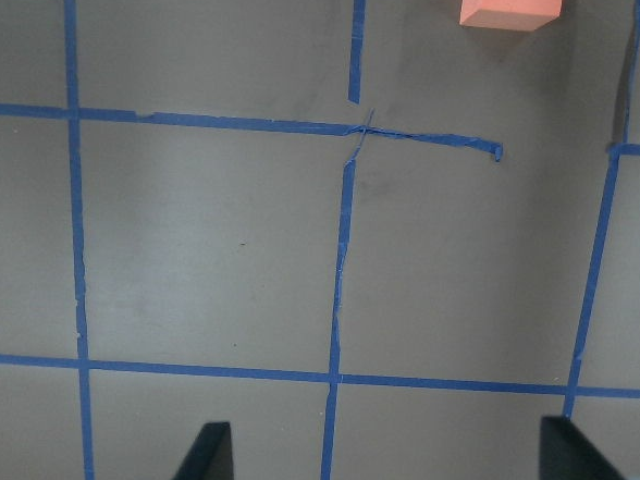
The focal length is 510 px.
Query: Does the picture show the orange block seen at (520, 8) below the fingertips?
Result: No
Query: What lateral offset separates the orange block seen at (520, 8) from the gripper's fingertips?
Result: 11.6 cm to the right
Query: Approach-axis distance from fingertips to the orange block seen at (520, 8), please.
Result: About 23.7 cm
